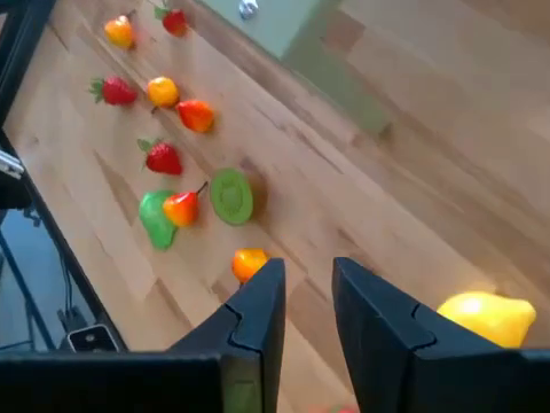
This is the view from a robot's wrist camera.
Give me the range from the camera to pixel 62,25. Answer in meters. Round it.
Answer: 0.52 m
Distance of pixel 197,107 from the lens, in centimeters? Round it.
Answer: 35 cm
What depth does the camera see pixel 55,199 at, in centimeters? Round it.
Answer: 51 cm
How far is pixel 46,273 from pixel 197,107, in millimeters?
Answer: 2105 mm
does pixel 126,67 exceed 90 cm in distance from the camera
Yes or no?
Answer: no
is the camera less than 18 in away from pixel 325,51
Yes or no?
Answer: yes
